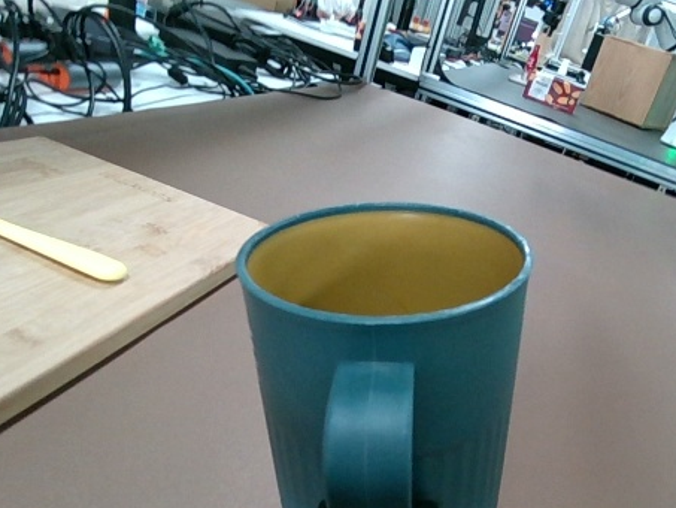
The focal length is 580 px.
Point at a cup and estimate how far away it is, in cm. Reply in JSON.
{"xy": [430, 330], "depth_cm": 12.2}
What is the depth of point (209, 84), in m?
0.928
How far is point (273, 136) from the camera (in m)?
0.782
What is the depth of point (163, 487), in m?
0.257
